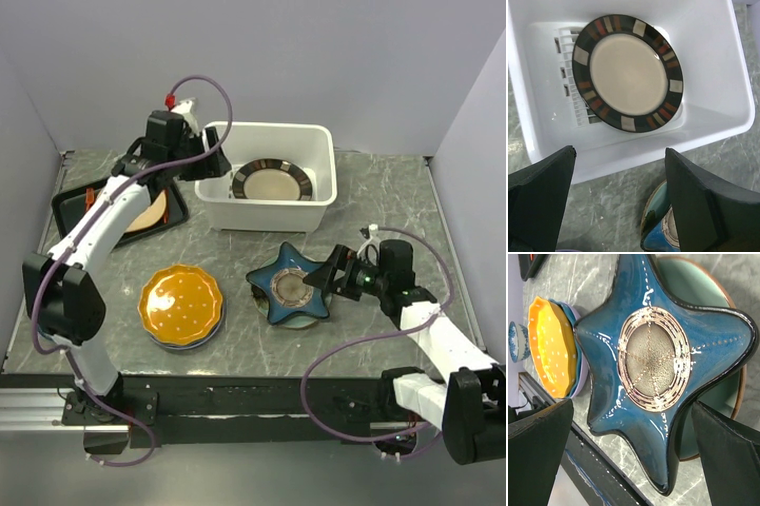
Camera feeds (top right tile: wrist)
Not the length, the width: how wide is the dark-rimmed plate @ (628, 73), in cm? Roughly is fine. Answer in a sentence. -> The estimated width of the dark-rimmed plate @ (628, 73) is 22 cm.
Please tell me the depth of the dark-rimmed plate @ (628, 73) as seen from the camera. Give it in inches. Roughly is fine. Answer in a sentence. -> Relative to the camera, the dark-rimmed plate @ (628, 73) sits at a depth of 15 in.
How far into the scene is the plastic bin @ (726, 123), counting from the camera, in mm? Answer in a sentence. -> The plastic bin @ (726, 123) sits 353 mm from the camera.
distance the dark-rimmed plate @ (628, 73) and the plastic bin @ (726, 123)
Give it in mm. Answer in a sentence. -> The dark-rimmed plate @ (628, 73) and the plastic bin @ (726, 123) sit about 195 mm from each other.
